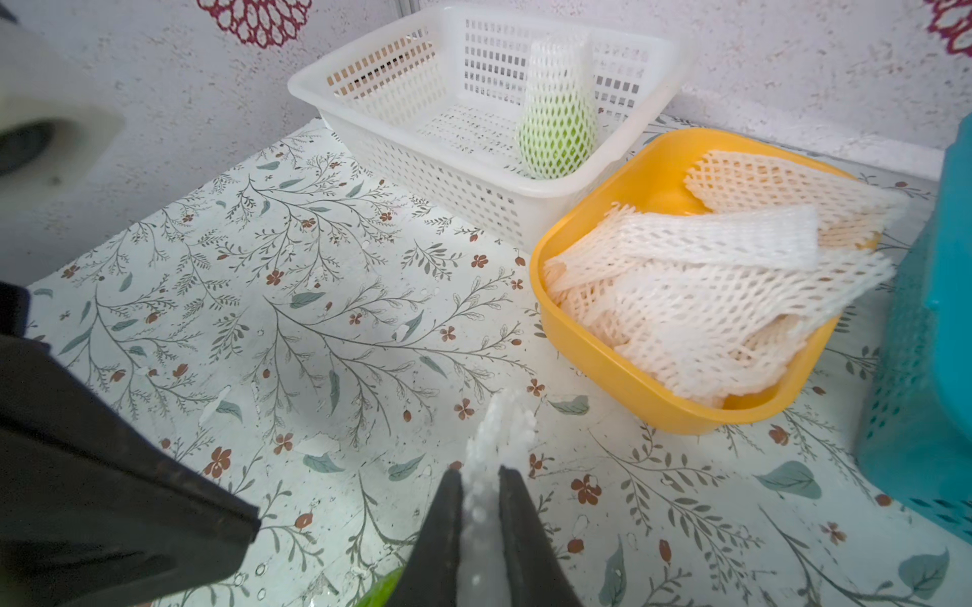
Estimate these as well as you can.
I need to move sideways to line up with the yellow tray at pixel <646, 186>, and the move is 15 cm right.
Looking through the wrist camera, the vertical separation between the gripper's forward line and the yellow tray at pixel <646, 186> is 3 cm up.
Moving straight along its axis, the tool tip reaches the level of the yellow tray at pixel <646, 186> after 27 cm.
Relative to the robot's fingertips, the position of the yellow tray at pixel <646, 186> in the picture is higher.
